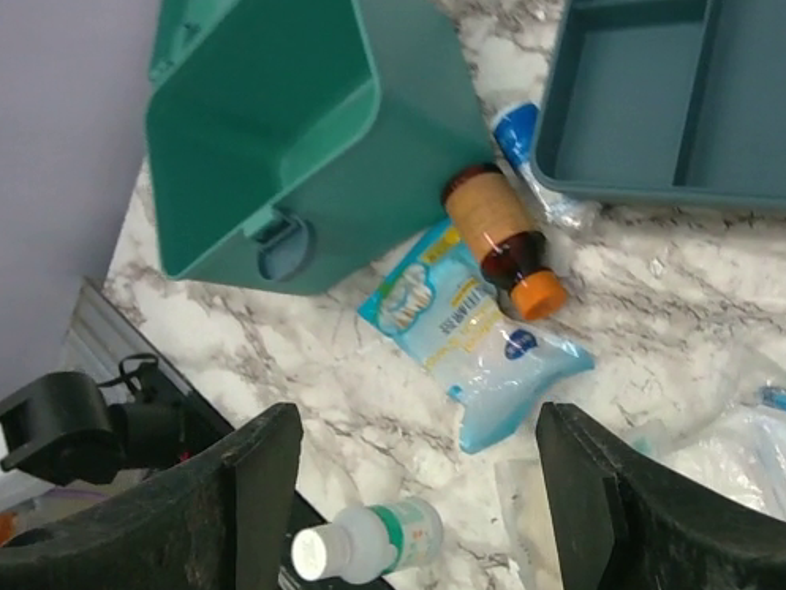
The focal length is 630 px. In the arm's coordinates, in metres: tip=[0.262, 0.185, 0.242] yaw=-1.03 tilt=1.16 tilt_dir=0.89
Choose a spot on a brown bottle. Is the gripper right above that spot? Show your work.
Brown bottle: at (483, 204)
Going straight down, the gripper lands at: (689, 421)
Error right in the picture: about -0.099 m
Error up in the picture: about 0.129 m
Picture right, in the arm's axes = (cos(yaw), sin(yaw)) = (cos(-1.03), sin(-1.03)) = (0.515, -0.857)
Picture up, in the arm's axes = (-sin(yaw), cos(yaw)) = (0.857, 0.515)
Move = error right * picture right + error up * picture up = -0.099 * (0.515, -0.857) + 0.129 * (0.857, 0.515) = (0.060, 0.151) m
New position = tip + move = (0.262, 0.185) + (0.060, 0.151) = (0.322, 0.336) m
Length of the move = sqrt(0.060^2 + 0.151^2) = 0.162 m
Lined up (within 0.02 m)? 0.162 >= 0.02, so no
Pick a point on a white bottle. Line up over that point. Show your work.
White bottle: at (370, 541)
Going straight down, the gripper lands at: (689, 421)
Error right in the picture: about -0.168 m
Error up in the picture: about -0.067 m
Picture right, in the arm's axes = (cos(yaw), sin(yaw)) = (cos(-1.03), sin(-1.03)) = (0.515, -0.857)
Picture up, in the arm's axes = (-sin(yaw), cos(yaw)) = (0.857, 0.515)
Move = error right * picture right + error up * picture up = -0.168 * (0.515, -0.857) + (-0.067) * (0.857, 0.515) = (-0.144, 0.109) m
New position = tip + move = (0.262, 0.185) + (-0.144, 0.109) = (0.118, 0.294) m
Length of the move = sqrt((-0.144)^2 + 0.109^2) = 0.181 m
Lined up to begin with (within 0.02 m)? 0.181 >= 0.02, so no
